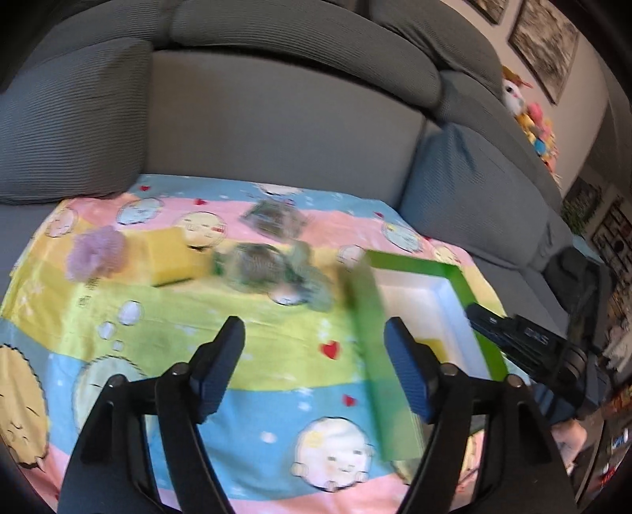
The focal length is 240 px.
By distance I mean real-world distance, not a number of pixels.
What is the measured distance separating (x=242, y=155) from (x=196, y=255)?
31.9 cm

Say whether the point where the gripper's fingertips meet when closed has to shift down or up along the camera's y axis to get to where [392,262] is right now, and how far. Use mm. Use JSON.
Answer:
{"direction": "up", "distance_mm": 28}

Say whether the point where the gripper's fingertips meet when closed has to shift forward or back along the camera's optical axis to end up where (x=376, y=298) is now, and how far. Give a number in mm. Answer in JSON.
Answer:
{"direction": "forward", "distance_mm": 140}

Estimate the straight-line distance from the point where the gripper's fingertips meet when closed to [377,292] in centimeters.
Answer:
15.5

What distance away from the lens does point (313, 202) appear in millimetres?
549

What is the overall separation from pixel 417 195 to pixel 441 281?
286mm

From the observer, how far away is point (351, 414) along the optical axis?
22.7cm

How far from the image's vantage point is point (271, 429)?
0.196 meters

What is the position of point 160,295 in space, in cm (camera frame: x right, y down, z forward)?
(-20.6, 4.9, 26.8)

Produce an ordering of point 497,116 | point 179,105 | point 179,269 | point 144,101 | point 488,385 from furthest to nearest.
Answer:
point 497,116 → point 179,105 → point 144,101 → point 179,269 → point 488,385

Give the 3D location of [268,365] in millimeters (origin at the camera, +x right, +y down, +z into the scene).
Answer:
(-55, 122, 251)

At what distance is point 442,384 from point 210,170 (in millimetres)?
623

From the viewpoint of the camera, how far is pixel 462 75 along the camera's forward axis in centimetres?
49.2

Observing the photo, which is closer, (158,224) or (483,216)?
(158,224)

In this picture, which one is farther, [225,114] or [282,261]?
[225,114]

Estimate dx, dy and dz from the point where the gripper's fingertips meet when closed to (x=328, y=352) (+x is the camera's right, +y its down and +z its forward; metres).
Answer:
(0.014, 0.083, 0.153)

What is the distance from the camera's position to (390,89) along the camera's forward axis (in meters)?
0.508

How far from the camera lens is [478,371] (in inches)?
11.14

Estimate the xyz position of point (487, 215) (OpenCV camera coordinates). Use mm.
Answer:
(481, -120, 549)

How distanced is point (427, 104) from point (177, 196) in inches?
27.58

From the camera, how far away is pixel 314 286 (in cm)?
29.4

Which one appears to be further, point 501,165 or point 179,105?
point 501,165

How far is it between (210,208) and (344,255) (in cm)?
27.6

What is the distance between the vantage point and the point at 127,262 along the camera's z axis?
0.930ft

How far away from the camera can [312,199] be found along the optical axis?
0.558 metres

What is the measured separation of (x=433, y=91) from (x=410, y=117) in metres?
0.112

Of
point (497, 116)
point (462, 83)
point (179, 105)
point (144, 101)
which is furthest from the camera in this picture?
point (497, 116)
